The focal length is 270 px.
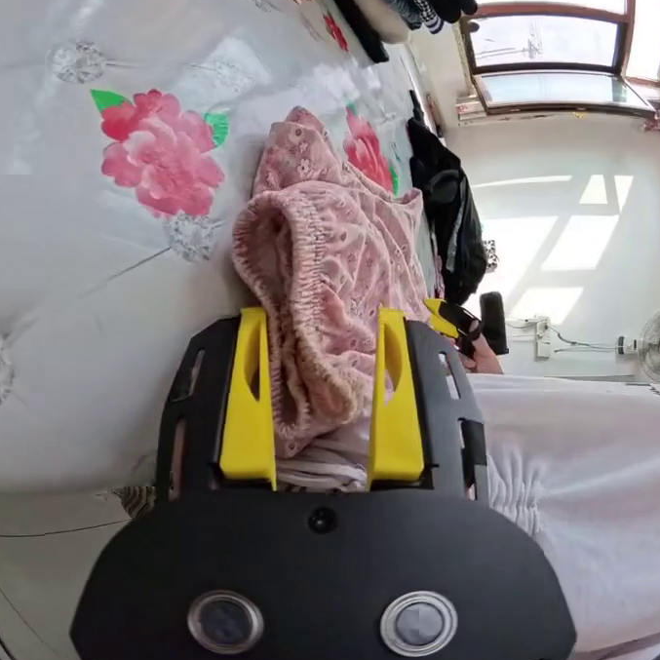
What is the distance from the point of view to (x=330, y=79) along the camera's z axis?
30.2 cm

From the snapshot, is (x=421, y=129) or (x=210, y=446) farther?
(x=421, y=129)

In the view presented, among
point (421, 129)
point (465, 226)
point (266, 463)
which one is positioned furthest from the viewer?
point (465, 226)

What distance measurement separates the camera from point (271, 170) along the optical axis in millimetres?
184

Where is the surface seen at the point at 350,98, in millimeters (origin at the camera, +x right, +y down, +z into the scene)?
(35, -390, 362)

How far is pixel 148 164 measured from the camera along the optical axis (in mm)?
115

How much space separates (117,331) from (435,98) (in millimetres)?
2889

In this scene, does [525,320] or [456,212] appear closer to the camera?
[456,212]

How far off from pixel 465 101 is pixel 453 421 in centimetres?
292.1

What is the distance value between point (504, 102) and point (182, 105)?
2.761m

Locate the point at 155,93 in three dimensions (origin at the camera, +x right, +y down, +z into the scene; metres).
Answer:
(-0.109, -0.143, 0.107)

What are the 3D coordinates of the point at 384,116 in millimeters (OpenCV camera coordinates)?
(135, -519, 537)

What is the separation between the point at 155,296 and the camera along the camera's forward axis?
0.125m

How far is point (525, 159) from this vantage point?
72.97 inches

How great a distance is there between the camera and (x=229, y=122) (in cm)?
16.2

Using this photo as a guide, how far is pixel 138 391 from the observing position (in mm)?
115

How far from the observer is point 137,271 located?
0.380ft

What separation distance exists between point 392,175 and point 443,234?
584 millimetres

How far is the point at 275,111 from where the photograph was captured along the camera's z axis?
8.15 inches

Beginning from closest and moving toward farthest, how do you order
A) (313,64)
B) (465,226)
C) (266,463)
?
(266,463)
(313,64)
(465,226)

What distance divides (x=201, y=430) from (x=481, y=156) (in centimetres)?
303.0

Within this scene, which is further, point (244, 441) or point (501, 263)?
point (501, 263)

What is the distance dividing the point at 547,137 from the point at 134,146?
313.7 centimetres
